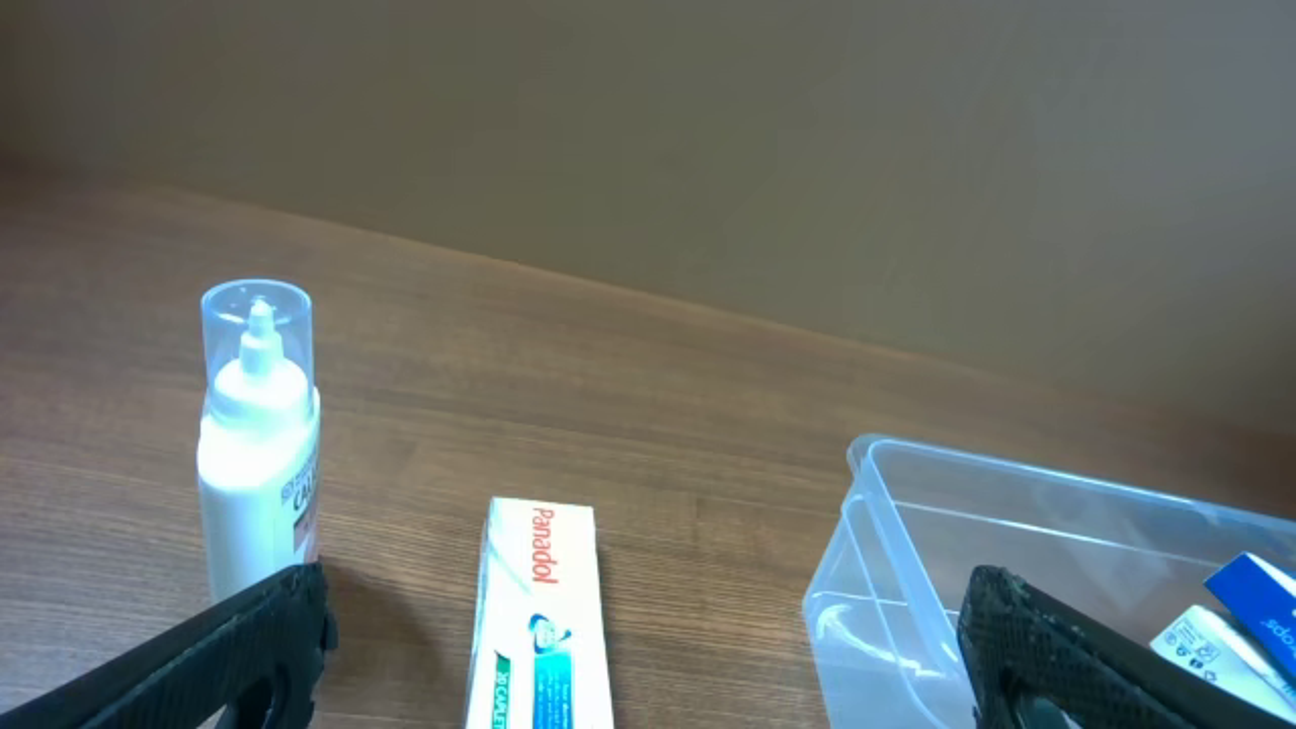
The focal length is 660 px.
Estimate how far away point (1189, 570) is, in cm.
33.5
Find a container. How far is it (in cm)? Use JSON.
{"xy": [1114, 545], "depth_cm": 32.8}
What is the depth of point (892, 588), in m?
0.237
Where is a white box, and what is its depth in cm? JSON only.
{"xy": [537, 675], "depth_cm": 23.7}
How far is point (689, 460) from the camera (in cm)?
41.9
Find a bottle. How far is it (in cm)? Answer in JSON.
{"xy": [258, 432], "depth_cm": 19.8}
